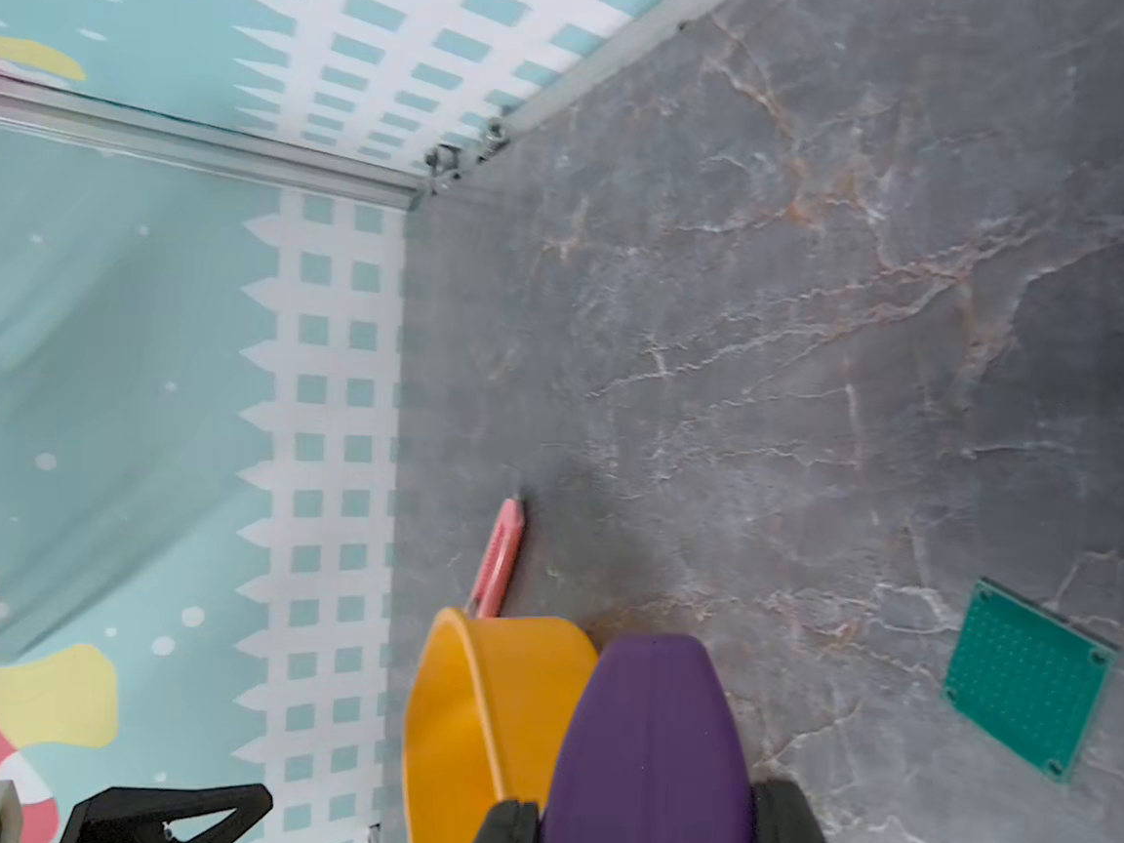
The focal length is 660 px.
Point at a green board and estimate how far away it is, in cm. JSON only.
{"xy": [1030, 667], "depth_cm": 14.4}
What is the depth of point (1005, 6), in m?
0.151
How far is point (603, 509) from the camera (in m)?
0.314
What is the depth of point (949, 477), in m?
0.161
